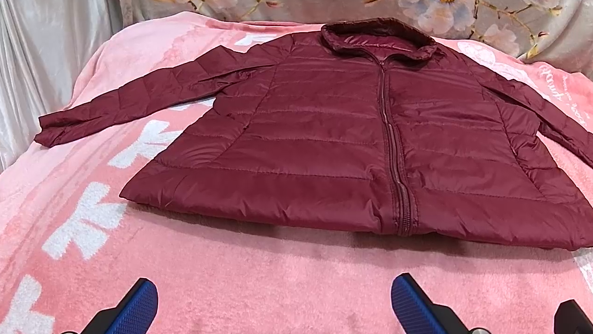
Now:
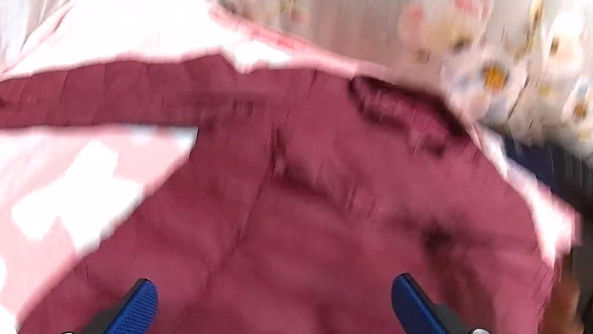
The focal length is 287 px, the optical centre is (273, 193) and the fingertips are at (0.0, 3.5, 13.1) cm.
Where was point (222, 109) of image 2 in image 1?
[230, 80]
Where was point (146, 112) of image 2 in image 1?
[180, 97]
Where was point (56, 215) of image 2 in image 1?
[137, 153]
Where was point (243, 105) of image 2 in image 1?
[244, 72]
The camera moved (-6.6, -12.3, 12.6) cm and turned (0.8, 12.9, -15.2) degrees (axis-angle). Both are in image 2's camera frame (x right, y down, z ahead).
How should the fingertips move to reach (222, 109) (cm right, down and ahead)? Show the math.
Same point in image 1: (230, 80)
Lens distortion: too large to triangulate
Depth ≈ 33.4 cm
Right of the camera ≈ -6.1 cm
Down from the camera ≈ -10.2 cm
Offset = (right, down, depth) - fingertips = (-6.1, -10.2, 33.4) - (0.0, 3.5, 13.1) = (-6.1, -13.7, 20.3) cm
Between the fingers? no
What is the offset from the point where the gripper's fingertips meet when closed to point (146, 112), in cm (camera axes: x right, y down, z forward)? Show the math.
Same point in image 1: (180, 97)
Lens distortion: too large to triangulate
Depth ≈ 30.4 cm
Right of the camera ≈ -15.0 cm
Down from the camera ≈ -9.5 cm
Offset = (right, down, depth) - fingertips = (-15.0, -9.5, 30.4) - (0.0, 3.5, 13.1) = (-15.0, -13.0, 17.3) cm
Between the fingers? no
